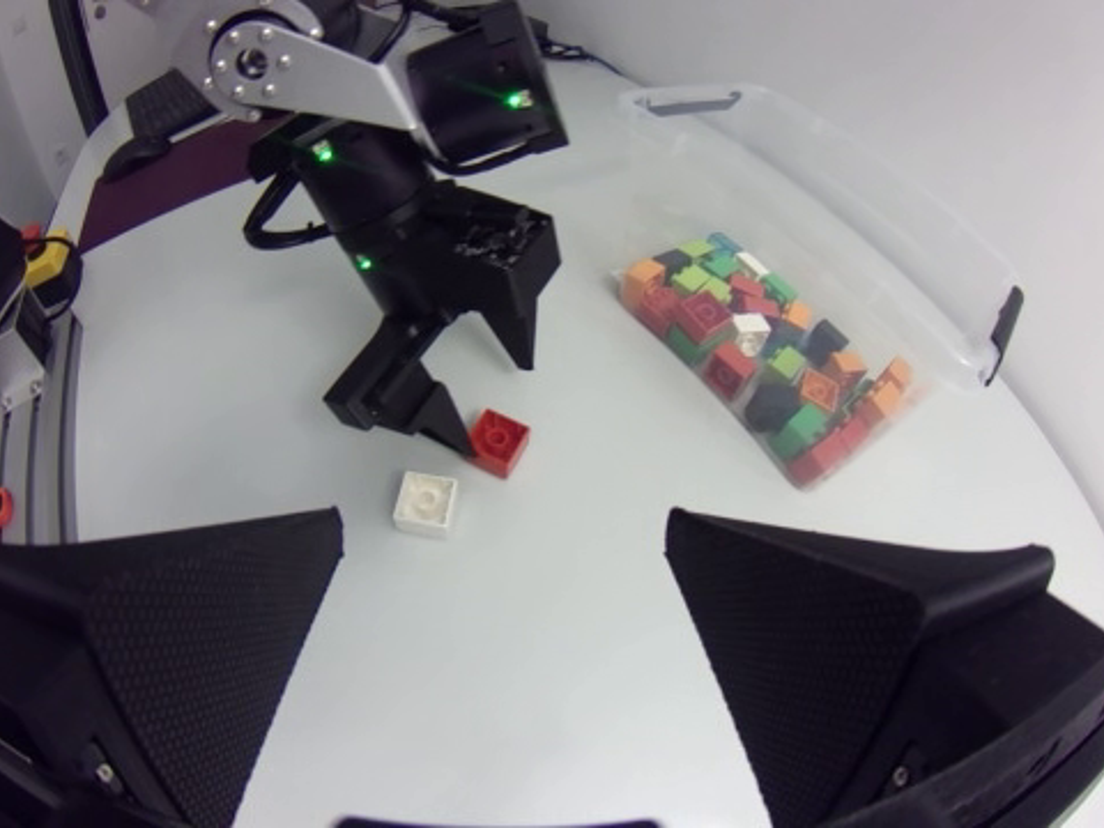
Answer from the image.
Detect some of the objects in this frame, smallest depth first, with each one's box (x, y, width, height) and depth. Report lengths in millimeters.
1. orange toy brick: [853, 384, 49, 44]; 235 mm
2. clear plastic box: [619, 85, 402, 403]; 245 mm
3. orange toy brick: [800, 370, 39, 42]; 277 mm
4. green toy brick: [764, 347, 43, 37]; 293 mm
5. green toy brick: [768, 405, 60, 55]; 296 mm
6. white toy brick: [393, 471, 65, 67]; 303 mm
7. white toy brick: [734, 313, 36, 43]; 308 mm
8. red toy brick: [469, 409, 60, 69]; 333 mm
9. red toy brick: [704, 340, 53, 60]; 351 mm
10. red toy brick: [674, 292, 57, 53]; 353 mm
11. orange toy brick: [621, 260, 44, 53]; 386 mm
12. red toy brick: [635, 288, 46, 50]; 395 mm
13. black computer mouse: [99, 136, 73, 48]; 582 mm
14. black keyboard: [126, 69, 90, 69]; 727 mm

